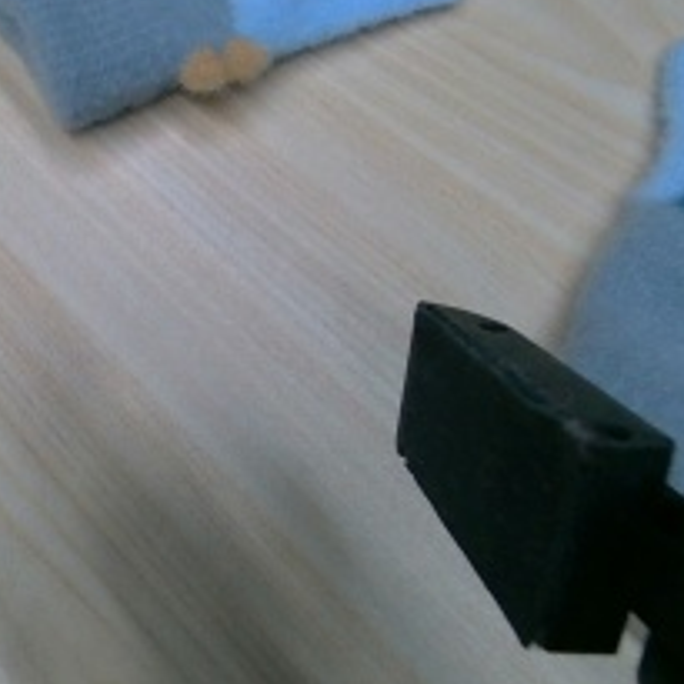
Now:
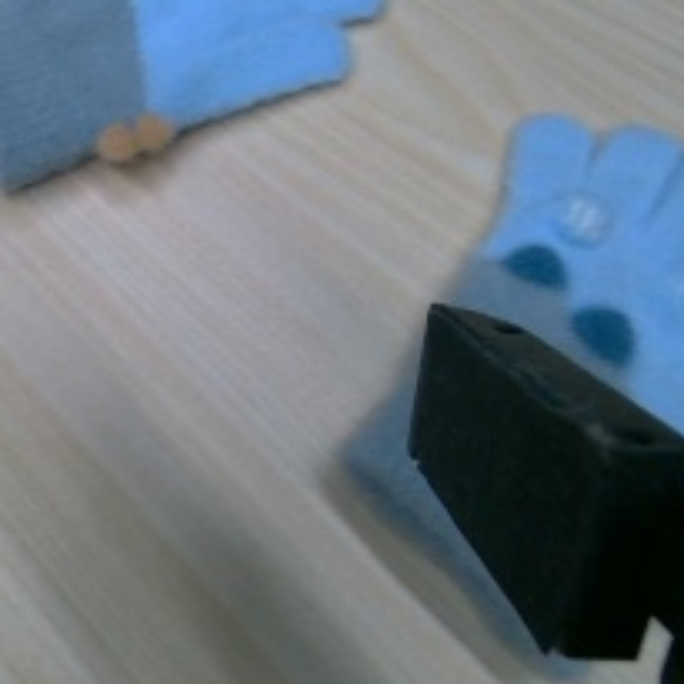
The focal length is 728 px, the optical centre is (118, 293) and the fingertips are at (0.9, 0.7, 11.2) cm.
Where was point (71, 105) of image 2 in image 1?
[149, 27]
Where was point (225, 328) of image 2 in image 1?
[338, 285]
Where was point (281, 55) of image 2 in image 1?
out of view
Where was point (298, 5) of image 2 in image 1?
out of view
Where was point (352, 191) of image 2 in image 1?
[476, 128]
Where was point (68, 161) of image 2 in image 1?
[146, 94]
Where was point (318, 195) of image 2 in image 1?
[437, 132]
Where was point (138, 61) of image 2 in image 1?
out of view
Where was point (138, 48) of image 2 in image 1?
out of view
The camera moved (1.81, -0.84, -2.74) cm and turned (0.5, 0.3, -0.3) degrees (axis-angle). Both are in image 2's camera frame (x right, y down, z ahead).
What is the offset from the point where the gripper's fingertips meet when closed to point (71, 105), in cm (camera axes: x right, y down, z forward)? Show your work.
In image 1: (149, 27)
Lens distortion: small
Without the rotation = (149, 27) rotated by (-0.5, -0.3, 0.3) degrees = (146, 34)
Disparity in x = 146 - 71 = 75 px
Pixels from centre = 146 - 118 = 28 px
Depth = (focal length × move right - pixels from centre × move ahead) / disparity = (728 × 1.81 - 28 × (-2.74)) / 75 = (1317.68 - (-76.72)) / 75 = 1394.4 / 75 = 18.6 cm
Right of the camera = (x - centre x) × depth / focal length = (71 - 118) × 18.6 / 728 = -1.2 cm
Down from the camera = (y - centre y) × depth / focal length = (105 - 293) × 18.6 / 728 = -4.8 cm
From the fingertips = (right, down, depth) - fingertips = (-1.2, -4.8, 18.6) - (0.9, 0.7, 11.2) = (-2.1, -5.5, 7.4) cm
Would closing now pinch that exact spot? no
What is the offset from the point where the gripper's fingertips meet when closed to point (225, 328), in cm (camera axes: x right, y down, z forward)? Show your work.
In image 1: (338, 285)
Lens distortion: small
Without the rotation = (338, 285) rotated by (-0.5, -0.3, 0.3) degrees = (334, 293)
Disparity in x = 334 - 225 = 109 px
Pixels from centre = 334 - 118 = 216 px
Depth = (focal length × move right - pixels from centre × move ahead) / disparity = (728 × 1.81 - 216 × (-2.74)) / 109 = (1317.68 - (-591.84)) / 109 = 1909.52 / 109 = 17.5 cm
Right of the camera = (x - centre x) × depth / focal length = (225 - 118) × 17.5 / 728 = 2.6 cm
Down from the camera = (y - centre y) × depth / focal length = (328 - 293) × 17.5 / 728 = 0.8 cm
From the fingertips = (right, down, depth) - fingertips = (2.6, 0.8, 17.5) - (0.9, 0.7, 11.2) = (1.7, 0.1, 6.3) cm
Would closing now pinch that exact spot? no
